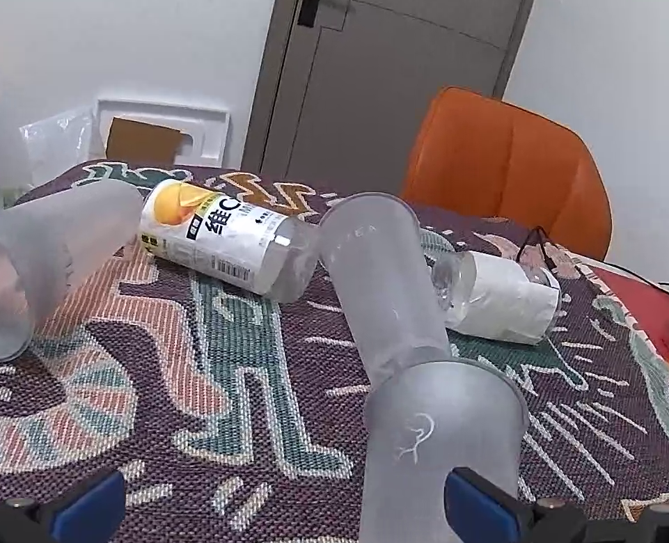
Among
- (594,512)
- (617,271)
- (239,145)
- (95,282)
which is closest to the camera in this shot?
(594,512)

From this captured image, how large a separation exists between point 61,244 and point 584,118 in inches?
57.48

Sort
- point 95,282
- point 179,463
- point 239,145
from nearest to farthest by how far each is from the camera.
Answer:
point 179,463, point 95,282, point 239,145

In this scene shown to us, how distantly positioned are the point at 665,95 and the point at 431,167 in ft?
2.446

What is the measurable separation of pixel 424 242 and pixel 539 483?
0.302m

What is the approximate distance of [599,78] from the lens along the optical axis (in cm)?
128.2

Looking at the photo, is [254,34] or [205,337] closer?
[205,337]

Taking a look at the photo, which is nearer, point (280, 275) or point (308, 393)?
point (308, 393)

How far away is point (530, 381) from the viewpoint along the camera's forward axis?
14.70 inches

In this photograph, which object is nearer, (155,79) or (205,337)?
(205,337)

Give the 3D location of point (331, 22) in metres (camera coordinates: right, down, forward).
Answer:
(0.006, -0.819, 1.561)

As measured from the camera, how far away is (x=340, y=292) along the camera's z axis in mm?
360

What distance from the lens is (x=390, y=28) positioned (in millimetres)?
1601

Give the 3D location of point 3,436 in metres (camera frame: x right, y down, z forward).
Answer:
(-0.165, 0.078, 0.211)

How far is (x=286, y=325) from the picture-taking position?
13.85 inches

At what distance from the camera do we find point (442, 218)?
2.078 feet

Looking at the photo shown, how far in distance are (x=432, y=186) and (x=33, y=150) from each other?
4.076 feet

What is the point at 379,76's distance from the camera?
66.12 inches

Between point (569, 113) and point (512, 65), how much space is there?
1.357 ft

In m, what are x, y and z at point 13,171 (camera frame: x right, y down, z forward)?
(-1.122, -0.399, 1.574)

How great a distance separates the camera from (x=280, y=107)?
1.675 metres

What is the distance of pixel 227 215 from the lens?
1.154 feet

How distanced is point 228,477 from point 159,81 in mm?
1610
